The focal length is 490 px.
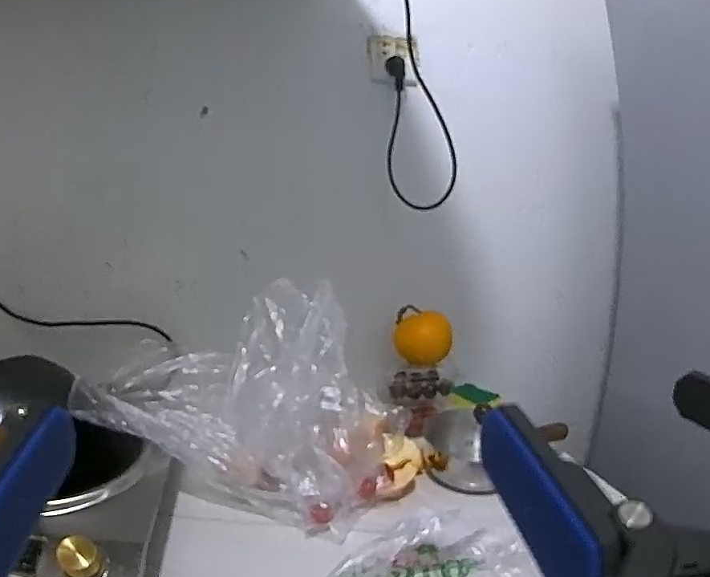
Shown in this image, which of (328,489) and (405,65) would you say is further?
(405,65)

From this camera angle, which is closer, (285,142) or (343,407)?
(343,407)

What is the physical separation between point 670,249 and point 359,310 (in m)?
0.551

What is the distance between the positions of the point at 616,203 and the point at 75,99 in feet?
3.709

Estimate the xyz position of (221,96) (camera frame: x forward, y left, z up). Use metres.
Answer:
(0.744, 0.212, 0.317)

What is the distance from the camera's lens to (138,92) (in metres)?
0.702

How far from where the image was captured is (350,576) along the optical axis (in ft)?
1.366

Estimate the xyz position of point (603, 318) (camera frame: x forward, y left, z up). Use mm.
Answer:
(1056, -592, -73)

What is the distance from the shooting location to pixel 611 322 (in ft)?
3.504

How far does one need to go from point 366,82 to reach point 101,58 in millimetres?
459

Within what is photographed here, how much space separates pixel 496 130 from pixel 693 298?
48.6 centimetres

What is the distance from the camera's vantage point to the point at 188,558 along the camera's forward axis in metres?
0.470

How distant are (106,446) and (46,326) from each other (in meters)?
0.323

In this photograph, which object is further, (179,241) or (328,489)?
(179,241)

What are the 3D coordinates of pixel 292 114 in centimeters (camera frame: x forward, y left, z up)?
(78.3, 9.9, 29.2)

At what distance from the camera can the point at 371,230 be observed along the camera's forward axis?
2.808ft

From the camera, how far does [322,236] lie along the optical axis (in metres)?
0.832

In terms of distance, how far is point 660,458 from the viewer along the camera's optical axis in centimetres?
68.0

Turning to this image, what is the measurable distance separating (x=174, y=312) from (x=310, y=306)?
30.3 cm

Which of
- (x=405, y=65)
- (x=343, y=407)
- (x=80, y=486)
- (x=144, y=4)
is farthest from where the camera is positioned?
(x=405, y=65)

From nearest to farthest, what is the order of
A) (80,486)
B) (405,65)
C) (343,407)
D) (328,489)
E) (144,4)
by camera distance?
(80,486) < (328,489) < (343,407) < (144,4) < (405,65)

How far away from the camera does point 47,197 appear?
68.3 centimetres

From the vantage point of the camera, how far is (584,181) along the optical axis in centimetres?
98.0
